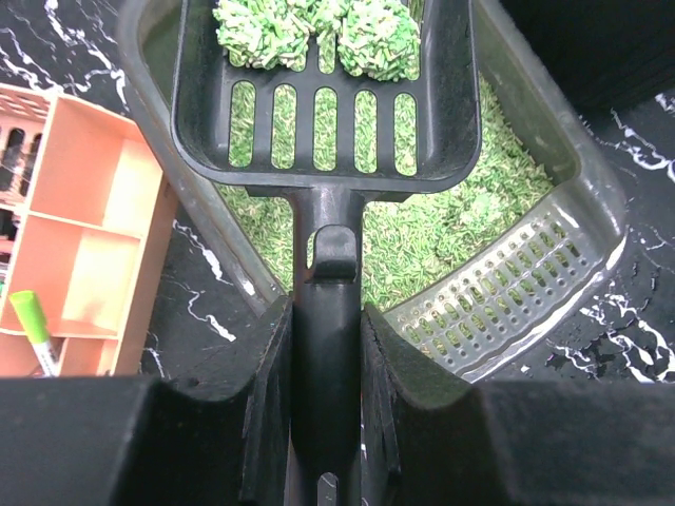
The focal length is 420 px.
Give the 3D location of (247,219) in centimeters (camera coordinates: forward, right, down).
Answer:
(33.3, -6.6, -2.9)

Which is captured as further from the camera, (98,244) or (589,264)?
(98,244)

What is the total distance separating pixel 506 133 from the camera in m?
0.34

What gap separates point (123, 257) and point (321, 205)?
25.9 centimetres

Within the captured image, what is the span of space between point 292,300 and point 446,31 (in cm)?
11.7

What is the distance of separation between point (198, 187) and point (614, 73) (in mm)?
304

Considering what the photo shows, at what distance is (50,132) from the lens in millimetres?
274

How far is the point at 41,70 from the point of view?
37.1 centimetres

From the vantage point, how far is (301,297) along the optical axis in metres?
0.13

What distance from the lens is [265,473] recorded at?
0.08m

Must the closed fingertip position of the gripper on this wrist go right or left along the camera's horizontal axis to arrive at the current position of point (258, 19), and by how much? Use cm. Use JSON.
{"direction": "left", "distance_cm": 2.4}

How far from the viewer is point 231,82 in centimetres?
15.5

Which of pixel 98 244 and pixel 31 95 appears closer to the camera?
pixel 31 95

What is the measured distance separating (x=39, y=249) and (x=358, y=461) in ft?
0.91

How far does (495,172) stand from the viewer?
13.08 inches

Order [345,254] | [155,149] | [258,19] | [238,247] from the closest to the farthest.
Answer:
[345,254]
[258,19]
[238,247]
[155,149]

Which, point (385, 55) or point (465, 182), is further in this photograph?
point (465, 182)

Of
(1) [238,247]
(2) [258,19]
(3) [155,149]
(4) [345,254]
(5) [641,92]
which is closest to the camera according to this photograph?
(4) [345,254]

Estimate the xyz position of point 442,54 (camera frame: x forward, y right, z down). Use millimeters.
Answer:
(160, 44, -78)

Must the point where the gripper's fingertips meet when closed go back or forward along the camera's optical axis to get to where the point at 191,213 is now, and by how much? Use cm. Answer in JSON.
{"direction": "forward", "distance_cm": 13.8}

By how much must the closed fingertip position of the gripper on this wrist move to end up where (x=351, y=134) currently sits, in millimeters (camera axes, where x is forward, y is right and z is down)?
(7, 10, -65)

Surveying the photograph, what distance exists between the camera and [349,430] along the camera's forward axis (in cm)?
11.9

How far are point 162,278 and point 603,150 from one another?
1.294 feet

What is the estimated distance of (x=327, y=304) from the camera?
122mm

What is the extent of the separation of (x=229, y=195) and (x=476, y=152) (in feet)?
0.79

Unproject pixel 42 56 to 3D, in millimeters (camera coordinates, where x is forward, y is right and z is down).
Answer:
(372, -261, -182)

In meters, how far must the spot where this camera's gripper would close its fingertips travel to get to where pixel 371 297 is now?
0.18
